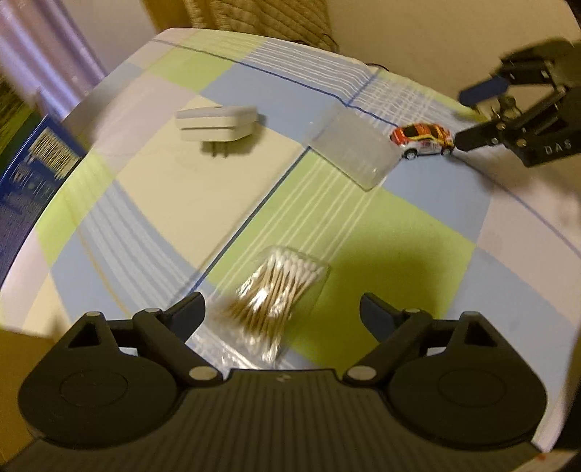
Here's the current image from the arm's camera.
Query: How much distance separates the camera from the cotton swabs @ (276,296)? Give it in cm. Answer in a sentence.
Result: The cotton swabs @ (276,296) lies at roughly 18.1 centimeters from the camera.
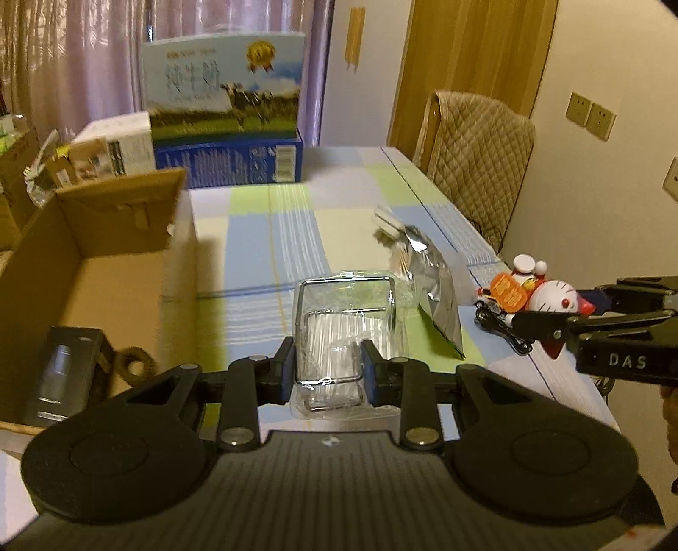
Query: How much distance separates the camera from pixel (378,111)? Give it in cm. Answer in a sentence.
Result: Pixel (378,111) lies at roughly 84.9 centimeters from the camera.
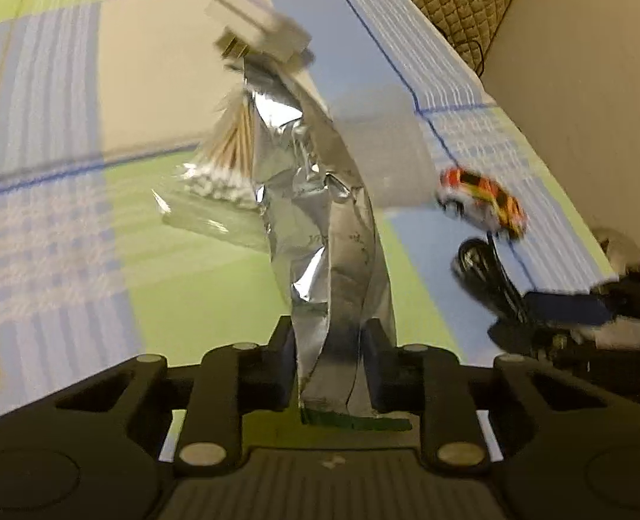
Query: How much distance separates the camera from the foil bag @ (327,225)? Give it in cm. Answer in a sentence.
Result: The foil bag @ (327,225) lies at roughly 13.2 centimeters from the camera.
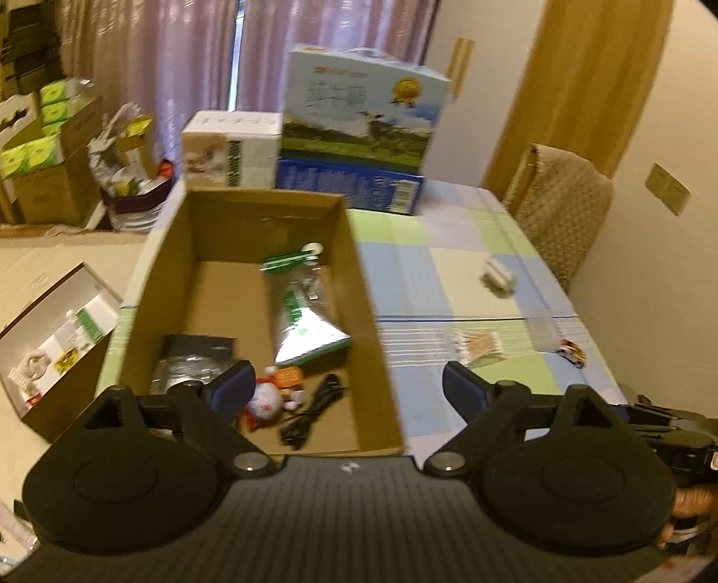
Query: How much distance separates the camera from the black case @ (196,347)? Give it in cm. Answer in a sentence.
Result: The black case @ (196,347) lies at roughly 32.4 centimeters from the camera.
